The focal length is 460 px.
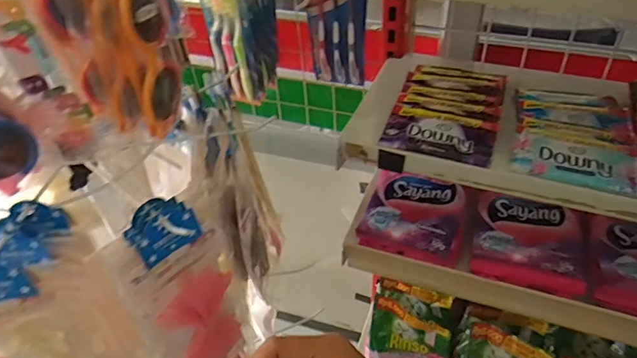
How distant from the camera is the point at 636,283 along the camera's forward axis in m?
0.473

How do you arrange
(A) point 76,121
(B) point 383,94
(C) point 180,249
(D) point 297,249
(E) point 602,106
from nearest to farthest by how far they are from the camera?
(A) point 76,121 → (C) point 180,249 → (E) point 602,106 → (B) point 383,94 → (D) point 297,249

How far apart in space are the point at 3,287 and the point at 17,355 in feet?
0.279

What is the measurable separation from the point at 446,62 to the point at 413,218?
22.8 cm

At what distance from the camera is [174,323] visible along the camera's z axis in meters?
0.416

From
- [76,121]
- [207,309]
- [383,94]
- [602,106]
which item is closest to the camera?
[76,121]

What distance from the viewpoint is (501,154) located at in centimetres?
44.8

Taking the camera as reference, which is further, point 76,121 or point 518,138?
point 518,138

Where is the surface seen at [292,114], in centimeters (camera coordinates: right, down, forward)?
(-4.9, -12.9, 89.8)

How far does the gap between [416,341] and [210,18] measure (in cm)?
60.5

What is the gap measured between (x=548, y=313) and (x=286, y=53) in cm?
57.4

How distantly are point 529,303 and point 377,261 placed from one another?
0.181 meters

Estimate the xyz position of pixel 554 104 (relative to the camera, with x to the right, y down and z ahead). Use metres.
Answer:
(0.272, -0.086, 0.504)

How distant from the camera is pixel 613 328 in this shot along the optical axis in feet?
1.624

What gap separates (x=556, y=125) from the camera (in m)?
0.472

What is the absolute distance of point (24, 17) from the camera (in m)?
0.294

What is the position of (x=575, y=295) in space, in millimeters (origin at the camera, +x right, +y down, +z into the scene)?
(278, 125, 489)

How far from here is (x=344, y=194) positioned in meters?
1.139

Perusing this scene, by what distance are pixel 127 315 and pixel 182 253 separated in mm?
109

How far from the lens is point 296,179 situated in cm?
114.8

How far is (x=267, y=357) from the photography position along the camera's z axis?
29.9 centimetres

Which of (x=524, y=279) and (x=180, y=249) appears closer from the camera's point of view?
(x=180, y=249)

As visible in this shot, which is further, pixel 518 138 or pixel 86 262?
pixel 518 138
